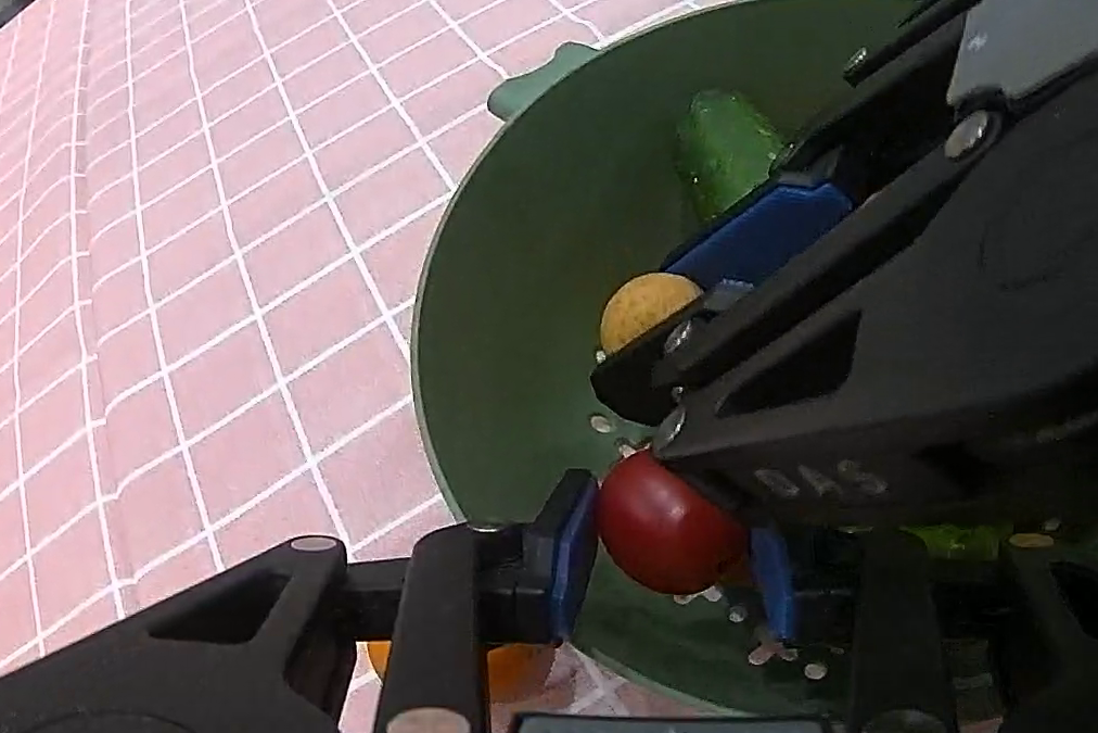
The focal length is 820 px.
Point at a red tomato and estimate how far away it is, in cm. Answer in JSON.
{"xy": [666, 522], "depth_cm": 12.5}
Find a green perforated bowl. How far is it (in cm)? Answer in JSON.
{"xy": [493, 273], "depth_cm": 19.7}
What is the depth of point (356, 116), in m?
0.35
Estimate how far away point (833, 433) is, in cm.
7.3
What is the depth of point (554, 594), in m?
0.10
